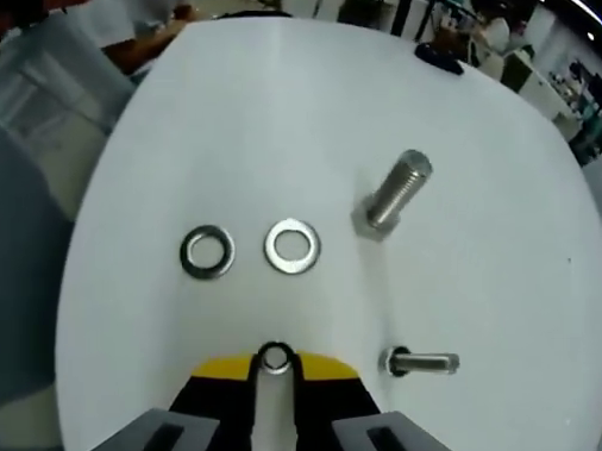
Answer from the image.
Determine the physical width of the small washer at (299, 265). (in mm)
About 35 mm

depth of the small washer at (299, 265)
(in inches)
About 6.0 in

